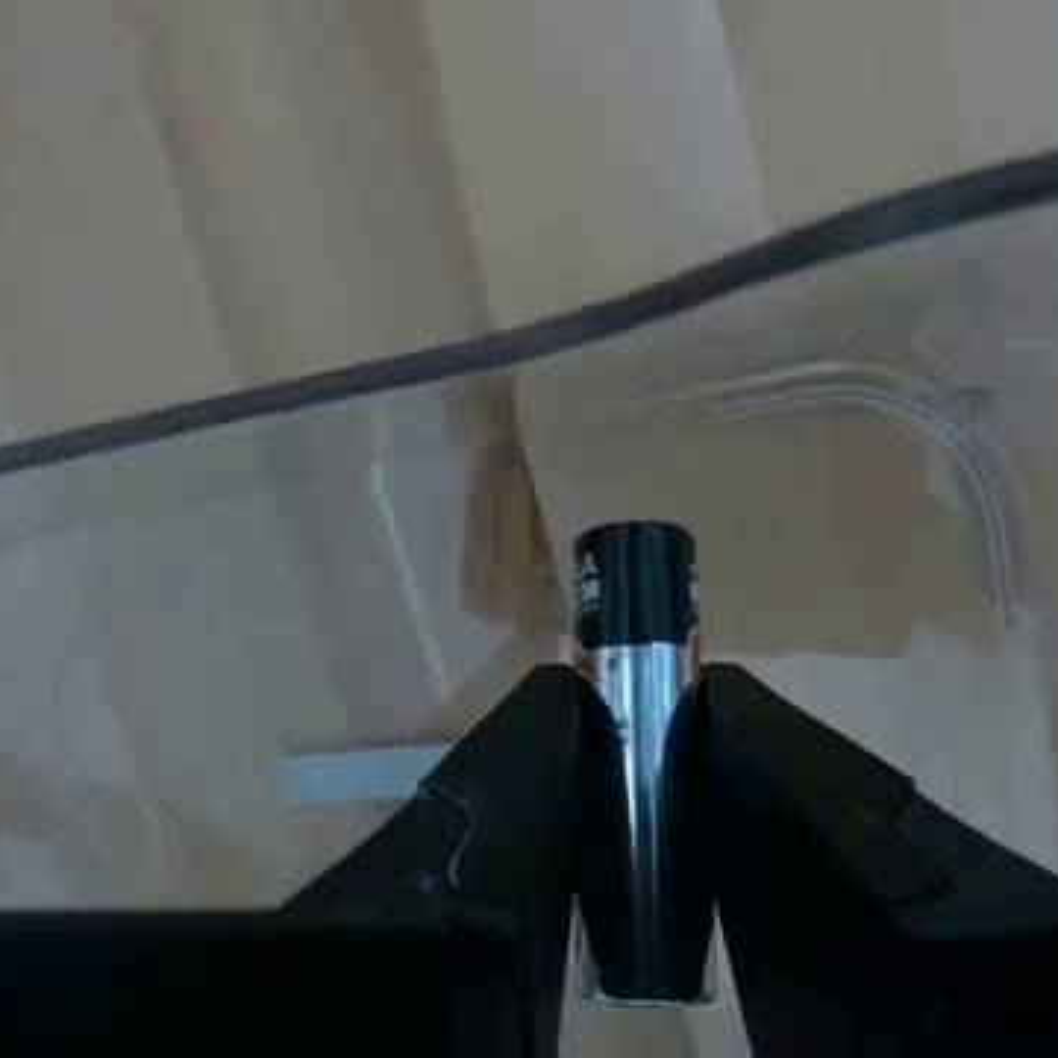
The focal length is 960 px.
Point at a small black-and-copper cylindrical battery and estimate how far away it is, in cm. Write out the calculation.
Position in the image: (642, 883)
Edge pixels: (640, 524), (646, 1003)
Span in the image = √((646 - 640)² + (1003 - 524)²) = 479 px
True span ≈ 4.3 cm
Depth = focal length · true span / span in the image = 960 · 4.3 / 479 = 8.6 cm
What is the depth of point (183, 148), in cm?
15.7
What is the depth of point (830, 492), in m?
0.144
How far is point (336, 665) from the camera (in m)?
0.169
